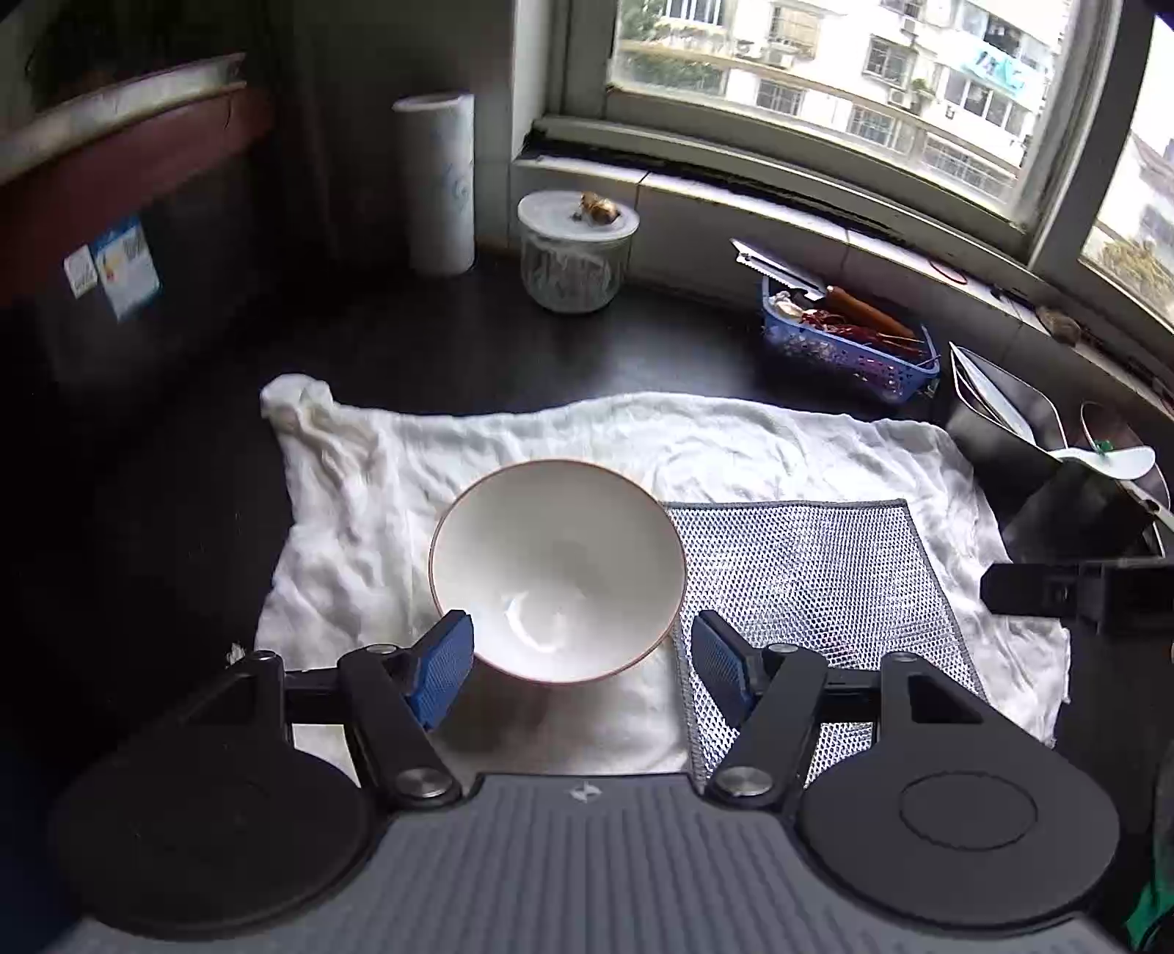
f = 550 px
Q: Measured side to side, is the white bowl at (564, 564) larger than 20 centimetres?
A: Nope
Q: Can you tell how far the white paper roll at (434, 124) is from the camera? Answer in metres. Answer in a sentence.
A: In camera coordinates, the white paper roll at (434, 124) has a depth of 0.370 metres.
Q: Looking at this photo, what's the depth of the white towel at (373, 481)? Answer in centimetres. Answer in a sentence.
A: From where the picture was taken, the white towel at (373, 481) is about 31.3 centimetres away.
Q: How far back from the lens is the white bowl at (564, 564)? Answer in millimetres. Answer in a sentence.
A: The white bowl at (564, 564) has a depth from the camera of 276 millimetres.
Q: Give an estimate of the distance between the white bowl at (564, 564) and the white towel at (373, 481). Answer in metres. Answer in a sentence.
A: Measured in 3D, the distance from the white bowl at (564, 564) to the white towel at (373, 481) is 0.129 metres.
